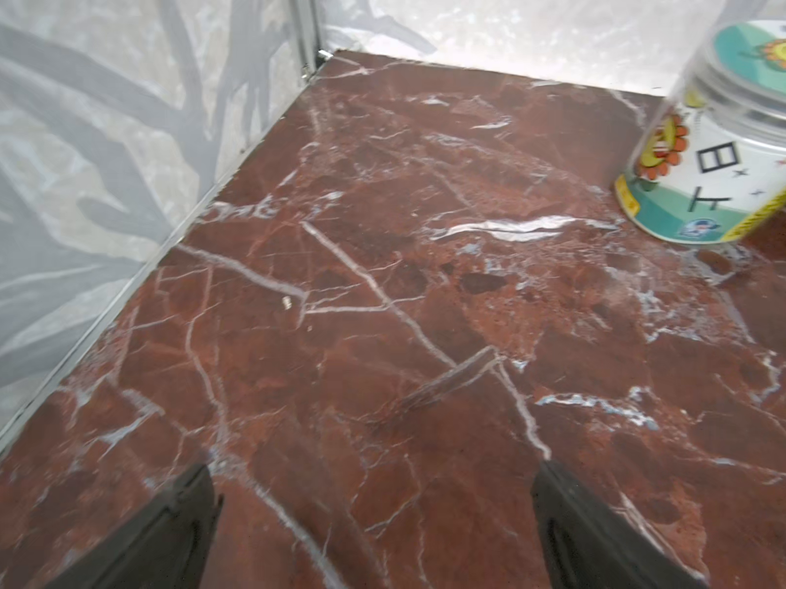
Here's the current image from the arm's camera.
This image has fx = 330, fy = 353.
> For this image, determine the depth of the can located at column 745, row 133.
approximately 159 mm
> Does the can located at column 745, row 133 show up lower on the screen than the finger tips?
no
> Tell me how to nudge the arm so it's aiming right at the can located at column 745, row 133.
180 mm right / 81 mm up
